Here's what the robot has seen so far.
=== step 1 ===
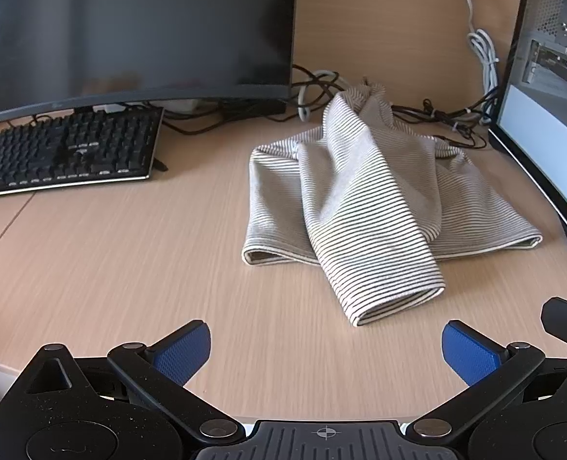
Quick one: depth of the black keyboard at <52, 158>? 44.4 centimetres
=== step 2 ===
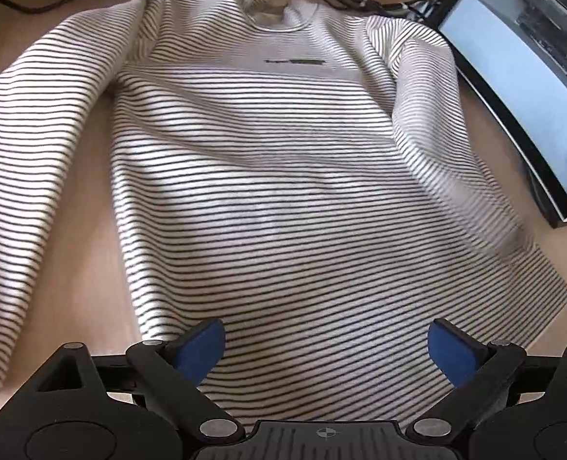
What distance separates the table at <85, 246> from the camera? 16.7 centimetres
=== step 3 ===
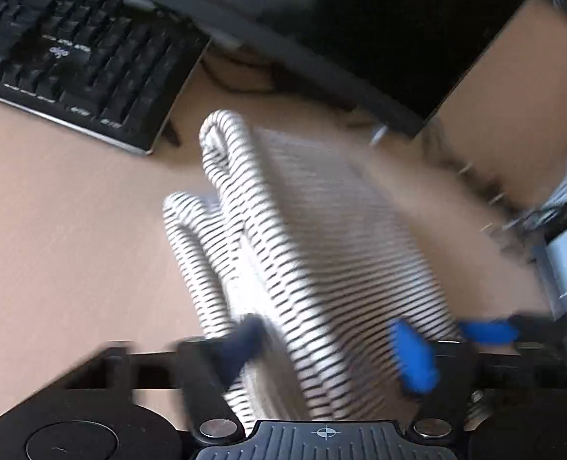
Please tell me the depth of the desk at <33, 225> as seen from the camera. 18.5 centimetres
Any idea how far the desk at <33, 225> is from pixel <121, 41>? 17.0 centimetres
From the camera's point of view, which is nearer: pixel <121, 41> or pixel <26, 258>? Pixel <26, 258>
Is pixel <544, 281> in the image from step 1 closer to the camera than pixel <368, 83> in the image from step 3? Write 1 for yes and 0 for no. 0
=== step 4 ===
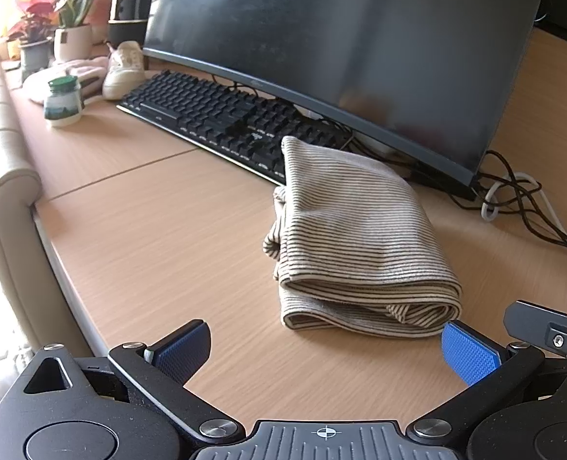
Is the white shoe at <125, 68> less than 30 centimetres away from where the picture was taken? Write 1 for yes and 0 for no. 0
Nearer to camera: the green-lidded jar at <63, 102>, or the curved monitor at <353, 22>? The curved monitor
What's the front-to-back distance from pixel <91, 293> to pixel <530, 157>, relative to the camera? 15.4 centimetres
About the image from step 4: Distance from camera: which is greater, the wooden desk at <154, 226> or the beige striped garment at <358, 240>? The wooden desk
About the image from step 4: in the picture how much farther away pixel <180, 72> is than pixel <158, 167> 23.7 centimetres
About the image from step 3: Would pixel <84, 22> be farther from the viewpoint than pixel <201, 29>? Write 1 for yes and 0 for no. 0
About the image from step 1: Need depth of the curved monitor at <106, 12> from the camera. 34.5 centimetres
